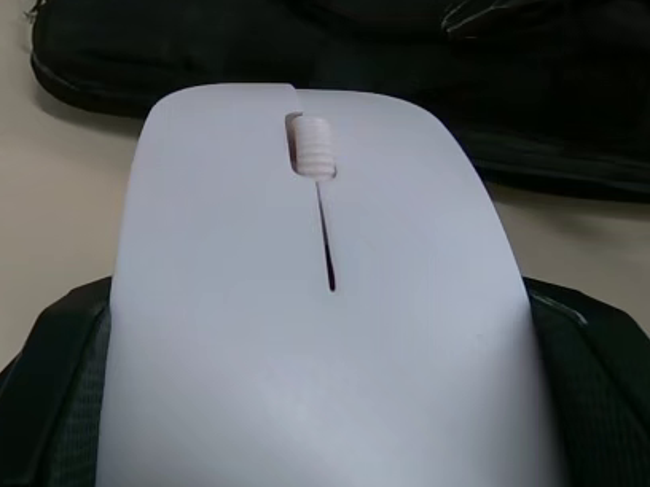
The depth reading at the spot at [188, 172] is 95 mm.
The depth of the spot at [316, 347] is 76 mm.
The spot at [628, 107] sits 245 mm from the camera.
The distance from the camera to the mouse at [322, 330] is 78 mm.
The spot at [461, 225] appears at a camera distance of 94 mm.
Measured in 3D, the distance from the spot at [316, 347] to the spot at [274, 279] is 11 mm.
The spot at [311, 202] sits 93 mm from the camera.
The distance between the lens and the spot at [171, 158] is 98 mm.
